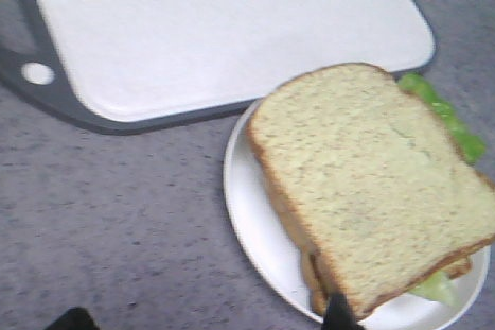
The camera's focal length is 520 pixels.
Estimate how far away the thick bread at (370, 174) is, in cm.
31.2
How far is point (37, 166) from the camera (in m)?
0.31
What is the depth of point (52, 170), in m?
0.31
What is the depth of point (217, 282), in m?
0.31
